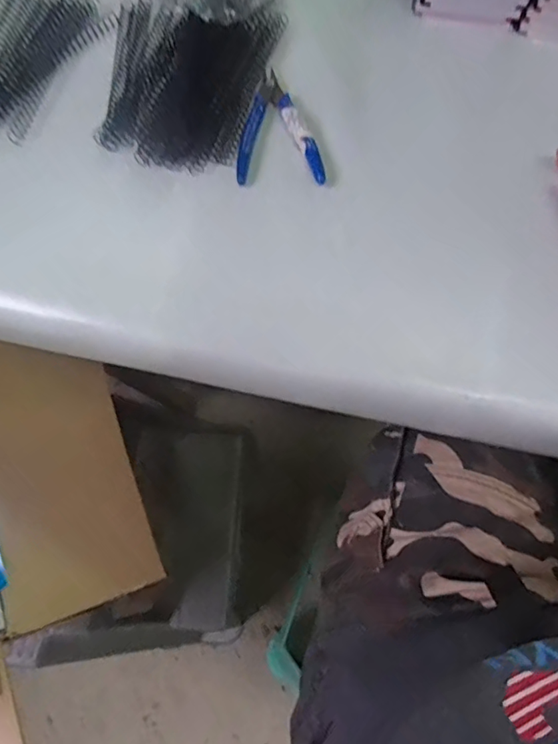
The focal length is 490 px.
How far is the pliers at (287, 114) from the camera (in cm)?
40.7
